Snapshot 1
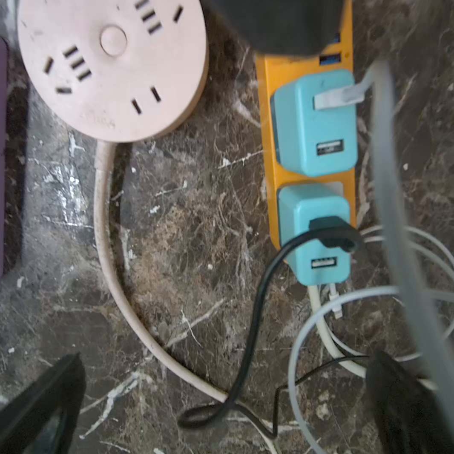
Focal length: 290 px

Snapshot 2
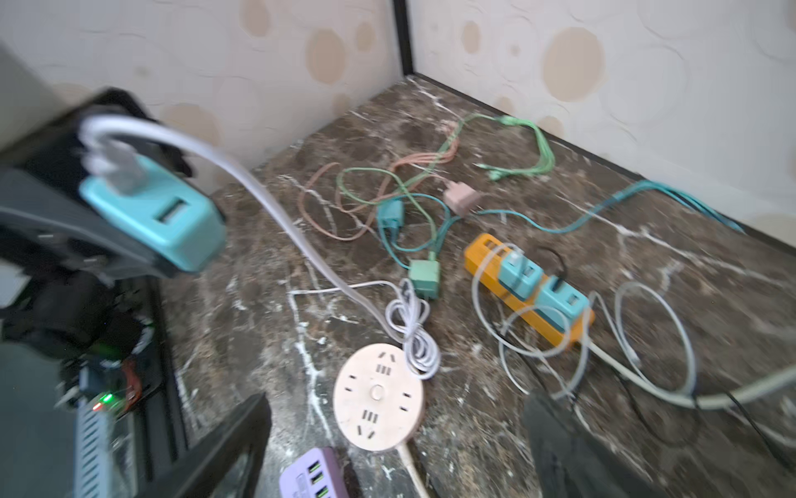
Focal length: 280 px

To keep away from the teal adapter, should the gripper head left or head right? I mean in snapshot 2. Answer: right
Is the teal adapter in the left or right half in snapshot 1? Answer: right
